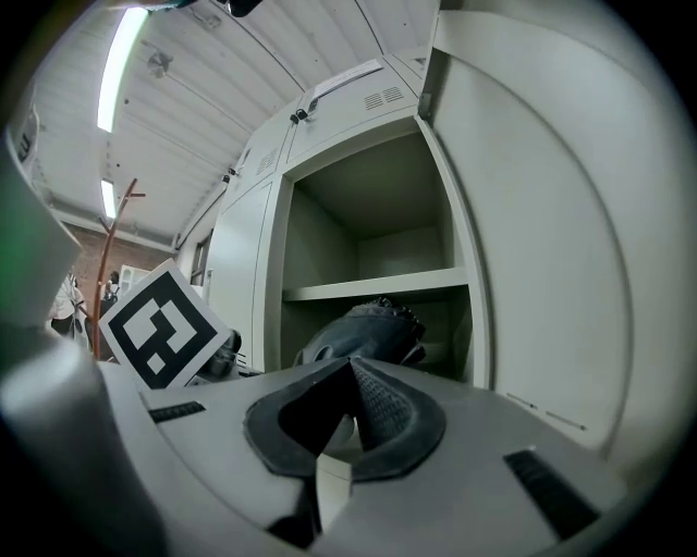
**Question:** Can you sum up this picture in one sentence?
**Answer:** A wide-angle view over a gripper shows an open pale metal locker with a dark bag-like item on its lower level.

**Question:** What's the spatial distance between point 253,284 and the point at pixel 365,323? Tell me briefly.
**Answer:** Best guess: 19.0 centimetres.

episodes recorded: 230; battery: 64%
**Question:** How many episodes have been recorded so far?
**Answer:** 230 episodes

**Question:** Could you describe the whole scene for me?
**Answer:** A gripper with dark pads points toward an open, pale metal locker with an empty upper compartment and a dark, bag-like item below the shelf. A black-and-white square marker stands at the left, near a reddish-brown stand with branching pegs. Overhead there is a white ribbed ceiling with bright tube lights.

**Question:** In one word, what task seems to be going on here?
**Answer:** Storing

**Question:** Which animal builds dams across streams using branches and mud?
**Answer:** The beaver

